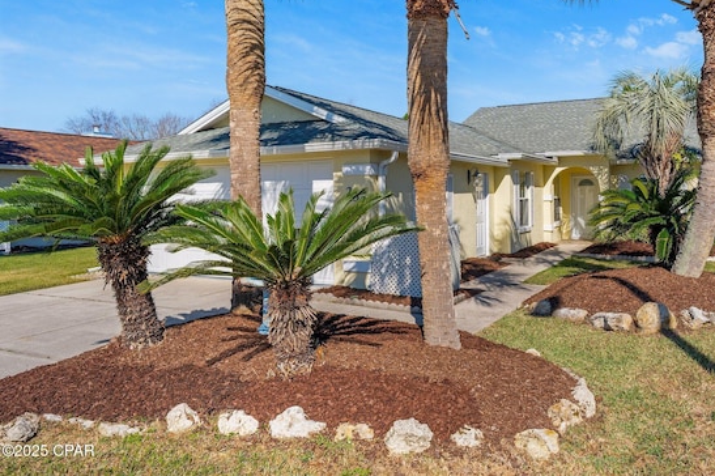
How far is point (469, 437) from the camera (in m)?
3.861
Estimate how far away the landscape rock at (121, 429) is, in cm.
414.8
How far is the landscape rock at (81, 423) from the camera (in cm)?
425.0
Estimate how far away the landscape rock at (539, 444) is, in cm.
389.1
